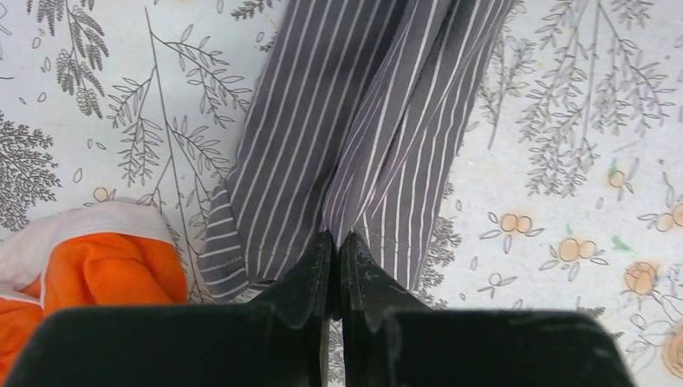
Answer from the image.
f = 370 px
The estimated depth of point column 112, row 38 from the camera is 17.6cm.
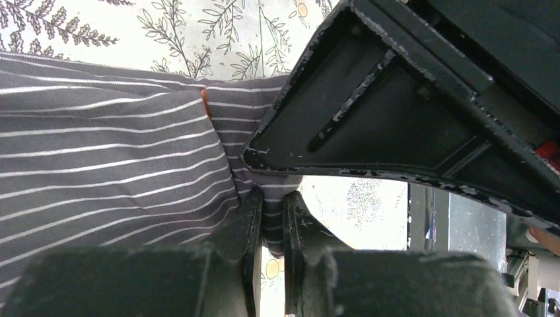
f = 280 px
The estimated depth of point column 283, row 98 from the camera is 11.2cm.
